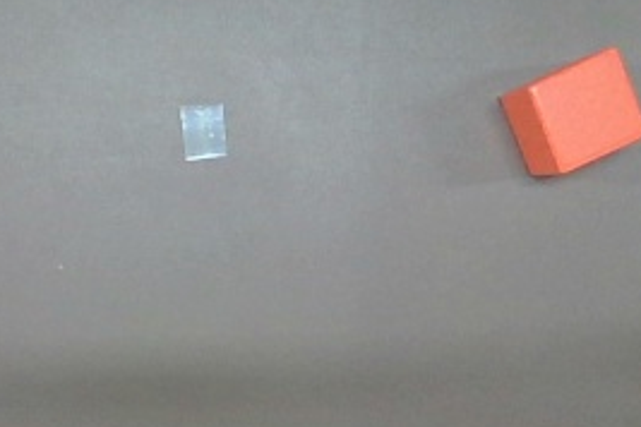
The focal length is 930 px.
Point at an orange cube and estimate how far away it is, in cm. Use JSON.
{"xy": [574, 116], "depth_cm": 47.6}
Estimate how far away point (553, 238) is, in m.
0.53
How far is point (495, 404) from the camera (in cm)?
55.0
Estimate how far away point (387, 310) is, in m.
0.54
